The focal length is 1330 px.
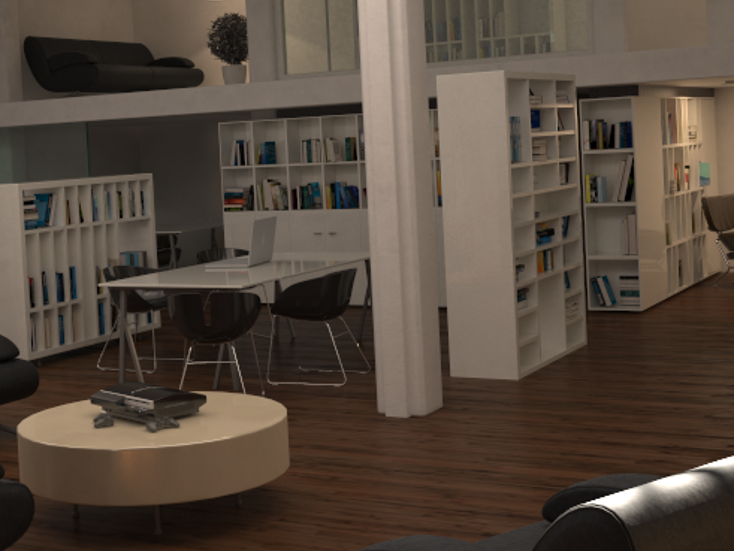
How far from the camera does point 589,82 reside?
49.7 feet

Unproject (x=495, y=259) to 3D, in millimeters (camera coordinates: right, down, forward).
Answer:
(1114, -151, 11822)

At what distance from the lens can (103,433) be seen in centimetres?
752

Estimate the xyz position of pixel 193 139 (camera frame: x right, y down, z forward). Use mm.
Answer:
(-3062, -2405, 23223)

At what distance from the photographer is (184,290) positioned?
39.4 ft

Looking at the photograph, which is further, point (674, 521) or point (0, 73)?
point (0, 73)

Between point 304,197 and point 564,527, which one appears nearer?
point 564,527

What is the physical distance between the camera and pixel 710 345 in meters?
13.3

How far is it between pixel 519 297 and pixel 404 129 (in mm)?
2551

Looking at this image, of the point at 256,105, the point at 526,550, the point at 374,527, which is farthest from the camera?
the point at 256,105

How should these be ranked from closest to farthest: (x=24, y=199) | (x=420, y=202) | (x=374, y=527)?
(x=374, y=527), (x=420, y=202), (x=24, y=199)

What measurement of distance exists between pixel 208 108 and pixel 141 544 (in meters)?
10.7

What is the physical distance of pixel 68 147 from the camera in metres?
18.9

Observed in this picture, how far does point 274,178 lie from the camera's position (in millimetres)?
17939

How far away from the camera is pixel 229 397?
8466 mm

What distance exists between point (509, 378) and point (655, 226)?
5.06 meters

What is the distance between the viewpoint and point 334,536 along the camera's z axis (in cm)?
740

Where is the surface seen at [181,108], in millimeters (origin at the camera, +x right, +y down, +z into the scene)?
(-2477, -2242, 17544)

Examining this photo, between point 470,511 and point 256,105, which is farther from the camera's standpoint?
point 256,105

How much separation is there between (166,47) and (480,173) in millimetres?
12742

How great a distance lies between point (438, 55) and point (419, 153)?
6.93m

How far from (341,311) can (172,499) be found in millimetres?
4996

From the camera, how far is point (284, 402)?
1120cm
